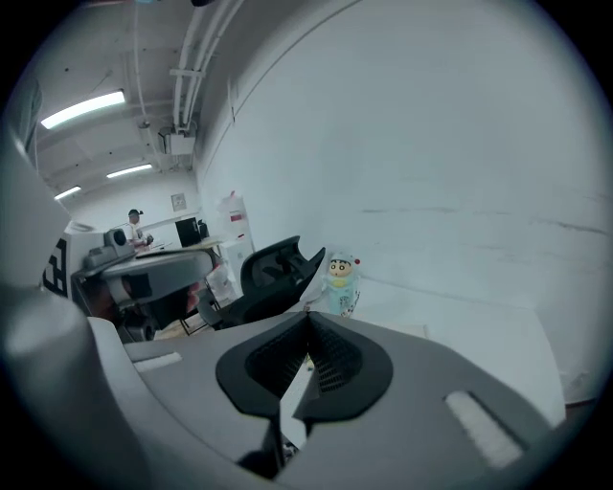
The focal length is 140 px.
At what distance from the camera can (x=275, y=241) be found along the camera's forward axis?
1.14m

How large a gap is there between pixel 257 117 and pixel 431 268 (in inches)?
55.65

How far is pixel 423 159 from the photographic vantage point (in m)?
0.35

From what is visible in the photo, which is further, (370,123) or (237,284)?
(237,284)

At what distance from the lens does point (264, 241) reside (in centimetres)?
128.5

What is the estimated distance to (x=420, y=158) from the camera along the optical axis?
0.36m

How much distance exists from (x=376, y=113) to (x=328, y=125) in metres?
0.23

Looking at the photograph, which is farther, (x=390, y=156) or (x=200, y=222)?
(x=200, y=222)

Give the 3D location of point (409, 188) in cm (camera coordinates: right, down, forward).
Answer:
(34.5, -18.1, 41.8)

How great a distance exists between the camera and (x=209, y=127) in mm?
1858

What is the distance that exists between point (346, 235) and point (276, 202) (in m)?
0.58

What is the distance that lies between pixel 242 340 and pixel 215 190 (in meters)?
2.80

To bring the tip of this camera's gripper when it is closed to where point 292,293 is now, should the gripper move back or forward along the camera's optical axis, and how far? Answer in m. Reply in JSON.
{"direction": "forward", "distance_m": 0.418}

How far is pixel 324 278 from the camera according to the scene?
1.354 feet

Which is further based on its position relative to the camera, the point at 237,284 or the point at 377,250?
the point at 237,284

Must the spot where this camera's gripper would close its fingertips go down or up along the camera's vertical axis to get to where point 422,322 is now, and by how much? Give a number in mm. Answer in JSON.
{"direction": "down", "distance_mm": 201}

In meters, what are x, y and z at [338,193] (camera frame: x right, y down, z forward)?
(0.137, -0.213, 0.626)

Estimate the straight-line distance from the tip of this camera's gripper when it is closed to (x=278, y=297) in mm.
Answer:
403

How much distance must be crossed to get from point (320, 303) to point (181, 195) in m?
6.27

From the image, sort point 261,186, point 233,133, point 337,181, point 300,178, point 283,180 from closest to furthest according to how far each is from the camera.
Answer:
point 337,181 < point 300,178 < point 283,180 < point 261,186 < point 233,133

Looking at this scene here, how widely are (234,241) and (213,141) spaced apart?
1.79 meters

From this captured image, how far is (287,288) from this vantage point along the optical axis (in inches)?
19.06

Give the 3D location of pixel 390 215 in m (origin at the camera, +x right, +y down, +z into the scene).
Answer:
(0.307, -0.094, 0.494)

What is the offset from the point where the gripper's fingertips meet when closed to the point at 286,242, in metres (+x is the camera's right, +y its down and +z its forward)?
(-0.075, -0.047, 0.451)

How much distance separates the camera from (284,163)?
0.81 metres

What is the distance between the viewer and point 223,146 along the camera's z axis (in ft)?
4.95

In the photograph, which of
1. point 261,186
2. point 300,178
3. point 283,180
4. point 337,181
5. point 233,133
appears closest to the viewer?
point 337,181
